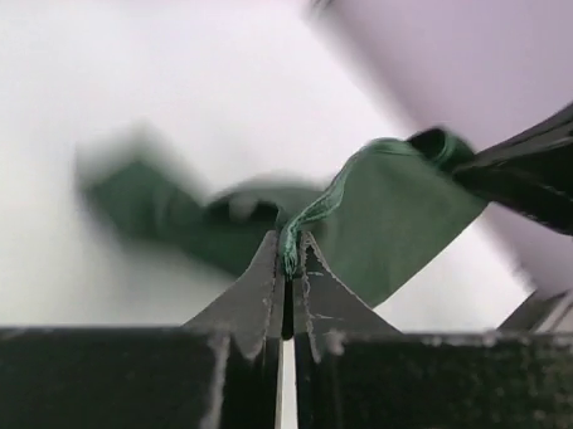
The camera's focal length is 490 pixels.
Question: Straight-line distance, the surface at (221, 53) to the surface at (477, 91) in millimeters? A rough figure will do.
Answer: 445

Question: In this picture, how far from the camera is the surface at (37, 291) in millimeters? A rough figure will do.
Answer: 444

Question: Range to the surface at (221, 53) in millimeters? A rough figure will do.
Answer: 724

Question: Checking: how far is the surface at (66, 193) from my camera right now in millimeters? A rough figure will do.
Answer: 501

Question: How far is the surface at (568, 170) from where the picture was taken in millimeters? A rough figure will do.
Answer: 285

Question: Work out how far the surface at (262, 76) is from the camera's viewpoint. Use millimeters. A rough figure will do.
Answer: 744

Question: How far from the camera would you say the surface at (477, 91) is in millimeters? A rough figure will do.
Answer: 834

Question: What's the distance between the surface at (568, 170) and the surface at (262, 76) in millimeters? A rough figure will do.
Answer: 536

